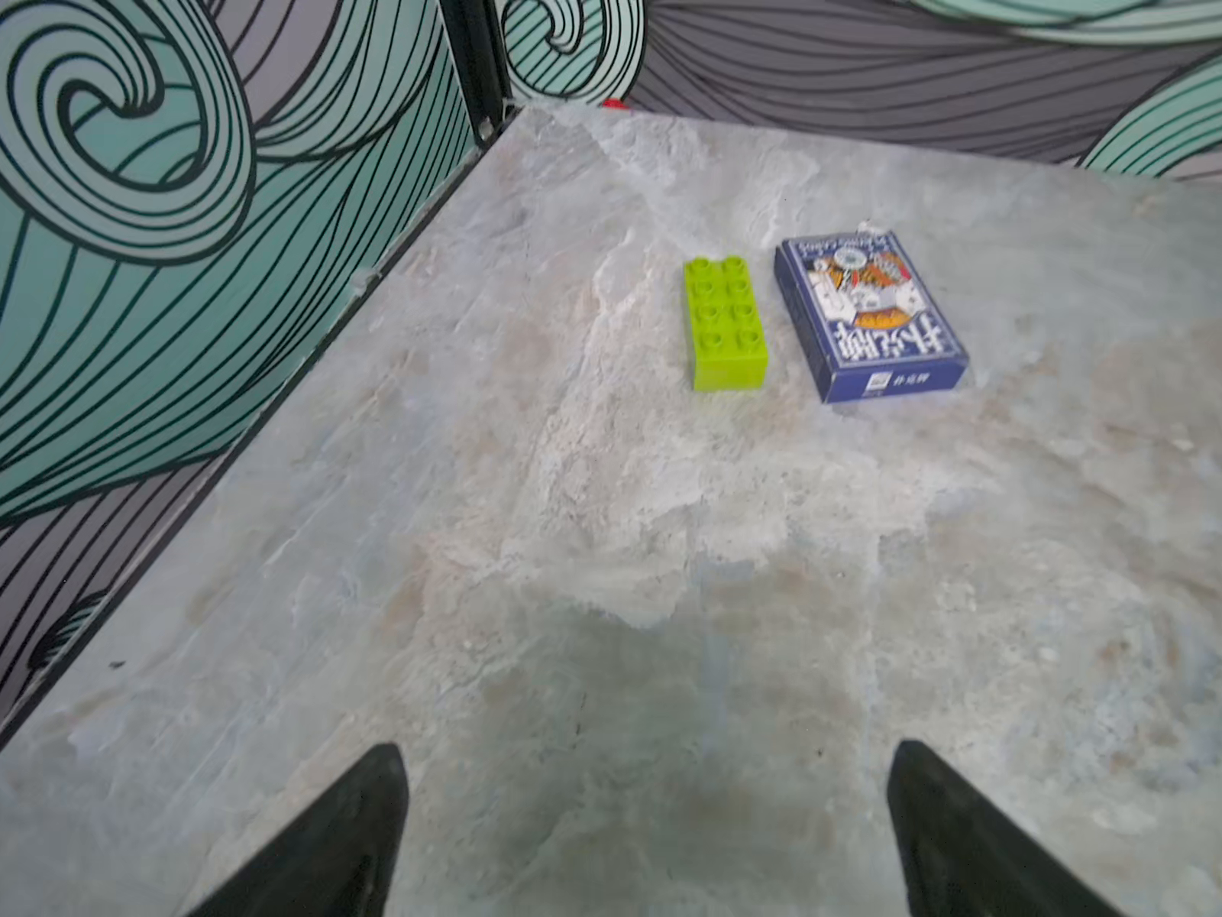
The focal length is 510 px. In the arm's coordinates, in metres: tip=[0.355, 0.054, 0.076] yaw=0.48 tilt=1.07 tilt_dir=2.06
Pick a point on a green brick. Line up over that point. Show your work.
Green brick: at (725, 322)
Where the gripper would land: (652, 792)
Offset right in the image ~ 0.037 m
Offset up in the image ~ 0.177 m
Image right, in the arm's axes = (cos(yaw), sin(yaw)) = (cos(0.48), sin(0.48)) = (0.887, 0.462)
Image up, in the arm's axes = (-sin(yaw), cos(yaw)) = (-0.462, 0.887)
Move = offset right * image right + offset up * image up = 0.037 * (0.887, 0.462) + 0.177 * (-0.462, 0.887) = (-0.049, 0.174) m
Target = tip + move = (0.355, 0.054) + (-0.049, 0.174) = (0.306, 0.228) m
Distance to move = sqrt((-0.049)**2 + 0.174**2) = 0.181 m
Lined up before moving (within 0.02 m)? 0.181 >= 0.02, so no
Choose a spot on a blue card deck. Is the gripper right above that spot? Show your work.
Blue card deck: at (868, 314)
Where the gripper would land: (652, 792)
Offset right in the image ~ 0.104 m
Offset up in the image ~ 0.177 m
Image right, in the arm's axes = (cos(yaw), sin(yaw)) = (cos(0.48), sin(0.48)) = (0.887, 0.462)
Image up, in the arm's axes = (-sin(yaw), cos(yaw)) = (-0.462, 0.887)
Move = offset right * image right + offset up * image up = 0.104 * (0.887, 0.462) + 0.177 * (-0.462, 0.887) = (0.010, 0.205) m
Target = tip + move = (0.355, 0.054) + (0.010, 0.205) = (0.365, 0.259) m
Distance to move = sqrt(0.010**2 + 0.205**2) = 0.205 m
Lined up (within 0.02 m)? 0.205 >= 0.02, so no
